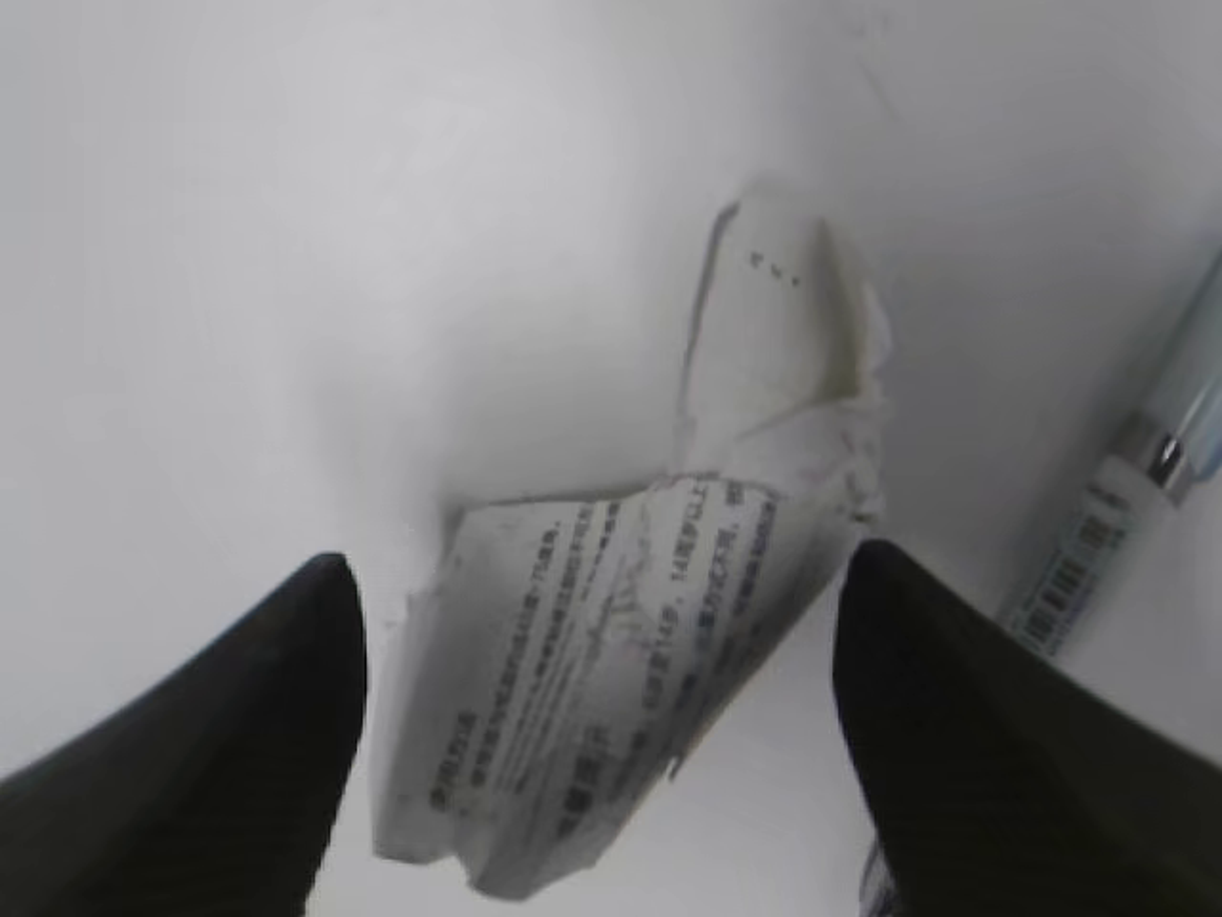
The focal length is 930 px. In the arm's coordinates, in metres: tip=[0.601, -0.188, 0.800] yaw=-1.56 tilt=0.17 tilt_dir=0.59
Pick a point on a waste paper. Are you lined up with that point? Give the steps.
Waste paper: pixel (640, 640)
Going straight down, the gripper lands at: (605, 620)
Gap right in the image ≈ 0.005 m
Gap up in the image ≈ 0.004 m
Image right, in the arm's axes = (cos(yaw), sin(yaw)) = (cos(-1.56), sin(-1.56)) = (0.011, -1.000)
Image up, in the arm's axes = (-sin(yaw), cos(yaw)) = (1.000, 0.011)
Move = gap right * image right + gap up * image up = 0.005 * (0.011, -1.000) + 0.004 * (1.000, 0.011) = (0.004, -0.005) m
Target = tip + move = (0.601, -0.188) + (0.004, -0.005) = (0.605, -0.193) m
Distance to move = sqrt(0.004^2 + (-0.005)^2) = 0.006 m
Lined up (within 0.02 m)? 0.006 < 0.02, so yes
